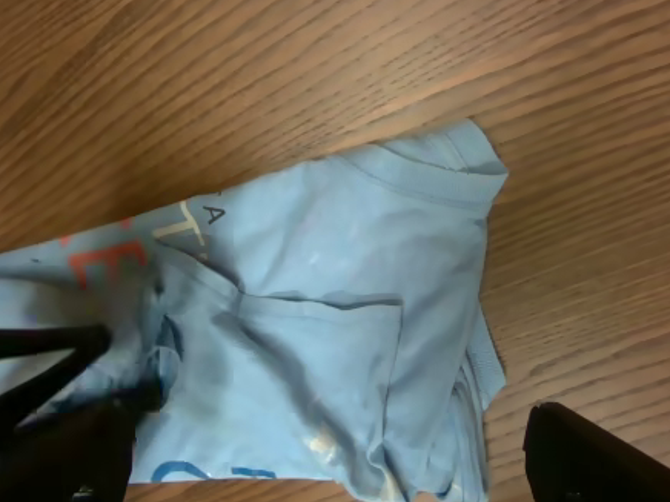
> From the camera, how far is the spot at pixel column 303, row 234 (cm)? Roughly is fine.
Looks like 28 cm.
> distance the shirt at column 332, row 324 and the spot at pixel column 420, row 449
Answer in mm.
Somewhere around 87 mm.
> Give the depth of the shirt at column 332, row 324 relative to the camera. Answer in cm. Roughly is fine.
I'd estimate 29 cm.
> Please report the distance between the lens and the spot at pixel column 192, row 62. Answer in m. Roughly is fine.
Somewhere near 0.28 m.
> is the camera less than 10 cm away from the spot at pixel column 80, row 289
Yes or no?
No.
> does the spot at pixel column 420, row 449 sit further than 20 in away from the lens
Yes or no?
No.
